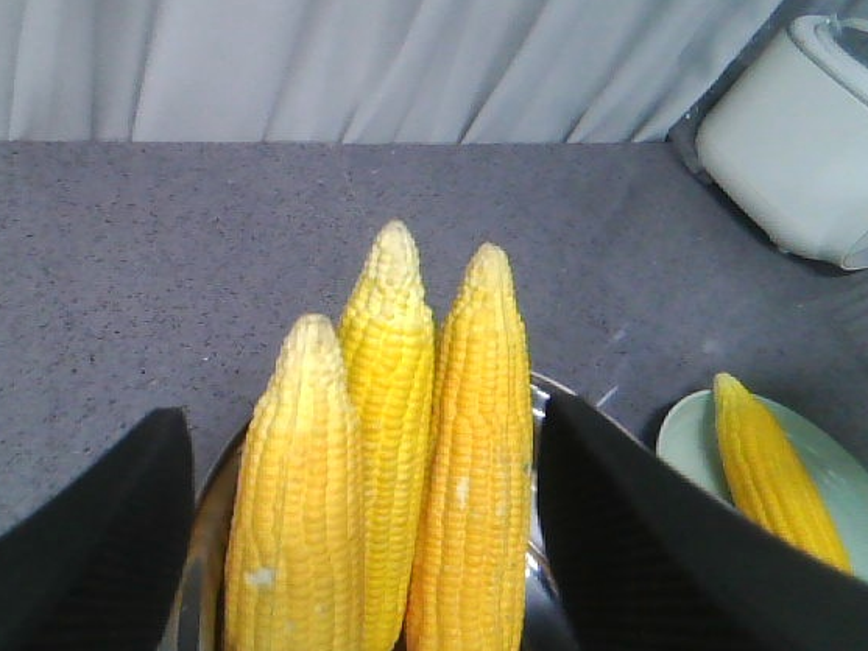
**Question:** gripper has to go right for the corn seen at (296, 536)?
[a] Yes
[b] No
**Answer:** [b] No

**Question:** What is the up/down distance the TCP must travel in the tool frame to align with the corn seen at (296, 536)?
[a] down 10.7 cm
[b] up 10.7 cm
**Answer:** [a] down 10.7 cm

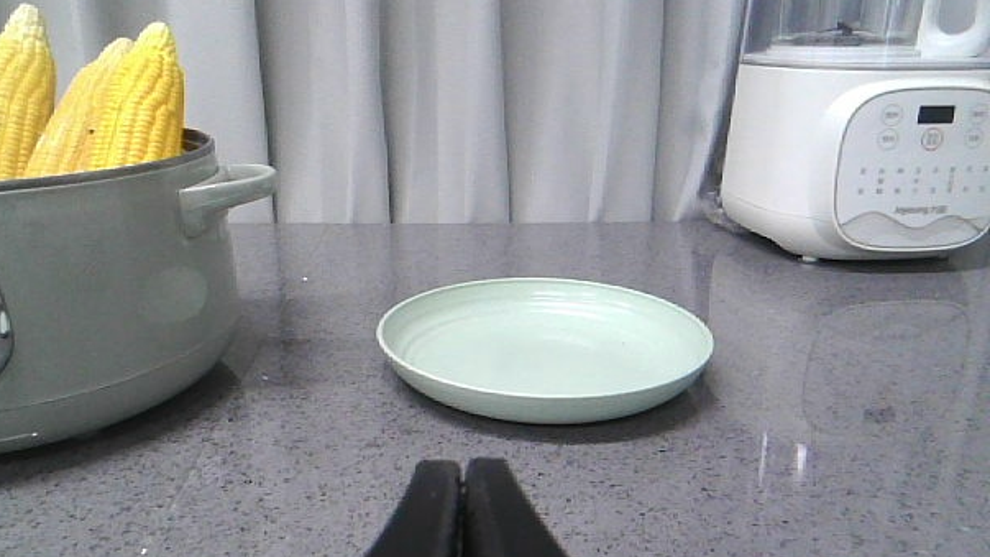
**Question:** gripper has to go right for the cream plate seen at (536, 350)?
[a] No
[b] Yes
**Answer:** [b] Yes

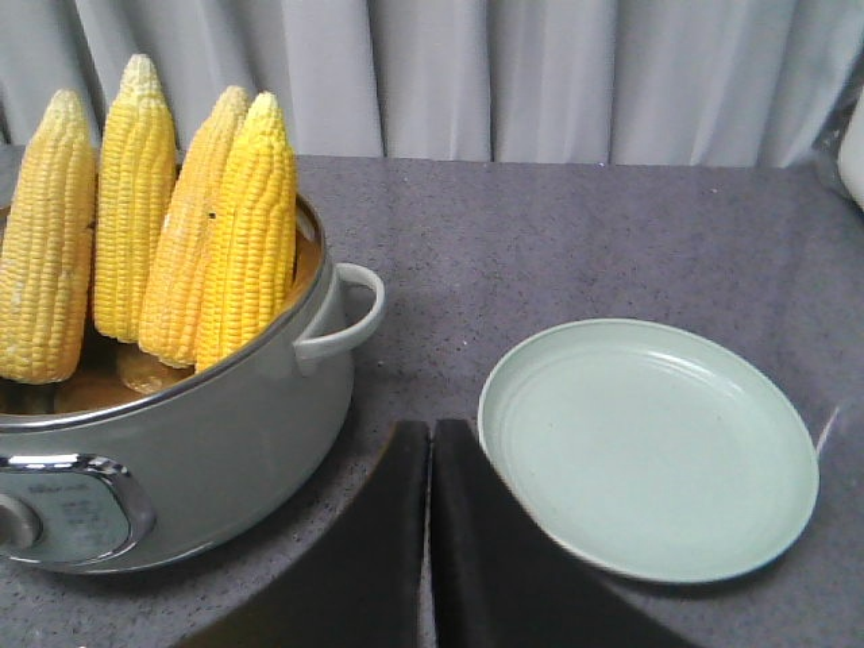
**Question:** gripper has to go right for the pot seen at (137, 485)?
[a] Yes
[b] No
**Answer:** [b] No

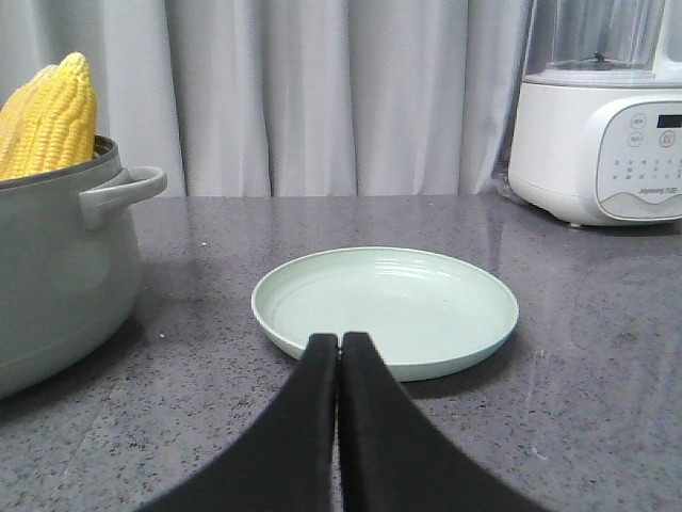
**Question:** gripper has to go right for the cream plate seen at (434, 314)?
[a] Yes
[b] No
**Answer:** [a] Yes

